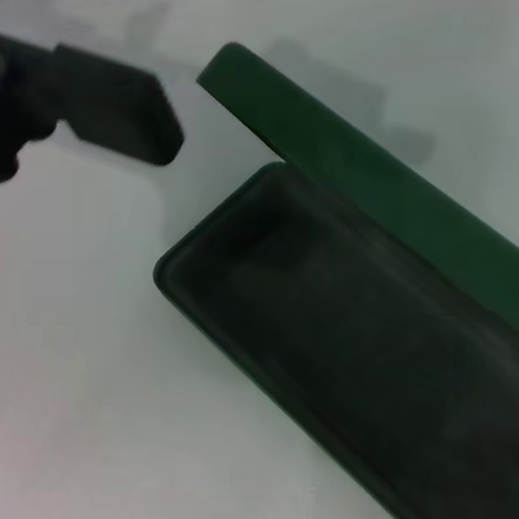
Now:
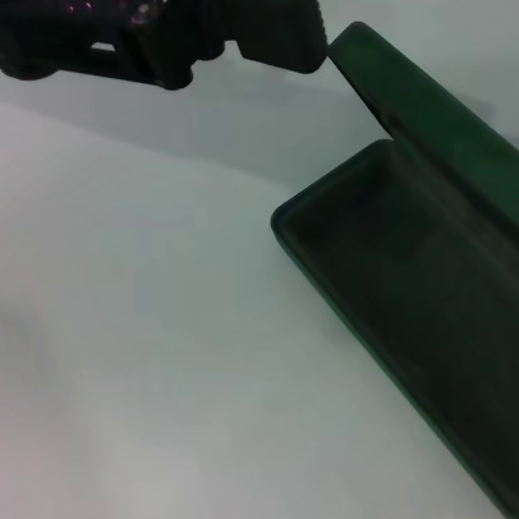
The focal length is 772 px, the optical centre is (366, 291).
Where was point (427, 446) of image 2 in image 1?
[340, 509]
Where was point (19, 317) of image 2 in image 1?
out of view
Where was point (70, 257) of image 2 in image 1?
out of view
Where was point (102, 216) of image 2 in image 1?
out of view
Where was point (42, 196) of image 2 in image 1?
out of view
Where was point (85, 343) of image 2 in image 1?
out of view
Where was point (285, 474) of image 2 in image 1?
out of view
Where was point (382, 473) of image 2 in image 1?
out of view
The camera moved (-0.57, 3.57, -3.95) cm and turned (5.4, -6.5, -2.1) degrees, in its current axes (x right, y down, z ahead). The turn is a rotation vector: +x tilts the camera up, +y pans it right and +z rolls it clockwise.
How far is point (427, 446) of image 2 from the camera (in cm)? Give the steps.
Same point in image 1: (340, 509)
Lens distortion: small
Corrected for the turn = (340, 509) rotated by (-5.4, 6.5, 2.1) degrees = (419, 591)
Parallax in y = 591 - 446 = 145 px
Pixels from centre = 591 - 291 = 300 px
Depth = (focal length × move down - pixels from centre × move ahead) / parallax = (772 × 3.57 - 300 × (-3.95)) / 145 = (2756.04 - (-1185)) / 145 = 3941.04 / 145 = 27.2 cm
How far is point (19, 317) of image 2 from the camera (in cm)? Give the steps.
Same point in image 1: out of view, so can't triangulate
Depth by eye ≈ 32.9 cm
